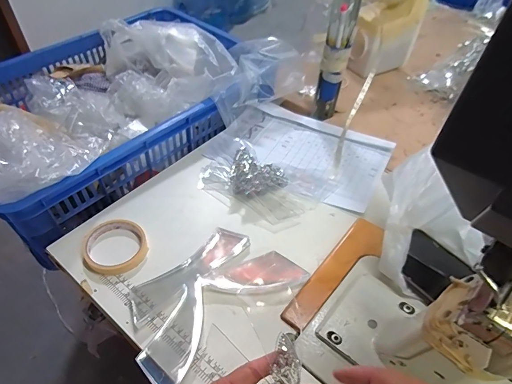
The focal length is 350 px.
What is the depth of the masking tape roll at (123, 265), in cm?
50.1
